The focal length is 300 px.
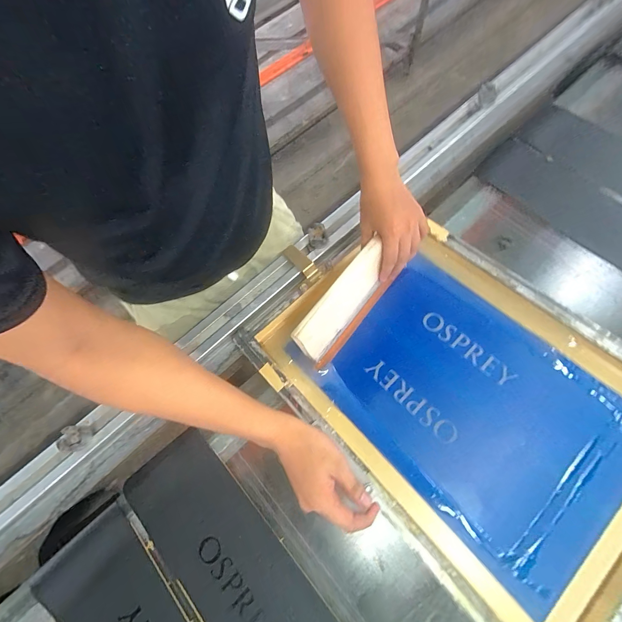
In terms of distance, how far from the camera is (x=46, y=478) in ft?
1.474

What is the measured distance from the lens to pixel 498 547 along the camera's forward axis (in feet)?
1.173

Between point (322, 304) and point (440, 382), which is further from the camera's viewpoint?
point (440, 382)

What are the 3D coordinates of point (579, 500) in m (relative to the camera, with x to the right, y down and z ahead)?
(0.330, 0.233, 0.368)

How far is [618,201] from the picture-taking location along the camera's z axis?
0.559 metres

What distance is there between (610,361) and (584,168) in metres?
0.458

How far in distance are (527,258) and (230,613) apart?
70.3 centimetres

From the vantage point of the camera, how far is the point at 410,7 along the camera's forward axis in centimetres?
145.3

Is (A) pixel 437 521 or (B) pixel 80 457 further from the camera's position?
(B) pixel 80 457

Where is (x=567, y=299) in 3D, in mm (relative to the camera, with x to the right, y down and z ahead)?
(433, -19, 504)

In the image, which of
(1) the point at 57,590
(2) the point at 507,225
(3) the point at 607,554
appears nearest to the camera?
(3) the point at 607,554

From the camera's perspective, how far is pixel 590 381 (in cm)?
41.5

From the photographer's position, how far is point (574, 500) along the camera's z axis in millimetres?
368

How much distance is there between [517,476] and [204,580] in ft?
1.436

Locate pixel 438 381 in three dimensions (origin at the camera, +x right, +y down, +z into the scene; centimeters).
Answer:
(19.3, 10.6, 45.2)

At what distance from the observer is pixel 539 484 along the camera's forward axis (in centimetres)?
38.0

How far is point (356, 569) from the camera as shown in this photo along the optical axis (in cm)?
39.8

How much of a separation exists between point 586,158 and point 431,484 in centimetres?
73.7

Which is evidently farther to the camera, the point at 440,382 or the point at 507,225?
the point at 507,225

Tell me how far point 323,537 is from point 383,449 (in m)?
0.145

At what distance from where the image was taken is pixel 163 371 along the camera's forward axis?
31.0cm

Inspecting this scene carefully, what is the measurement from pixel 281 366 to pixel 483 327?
1.071ft

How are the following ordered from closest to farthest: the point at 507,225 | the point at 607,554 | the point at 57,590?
the point at 607,554
the point at 57,590
the point at 507,225
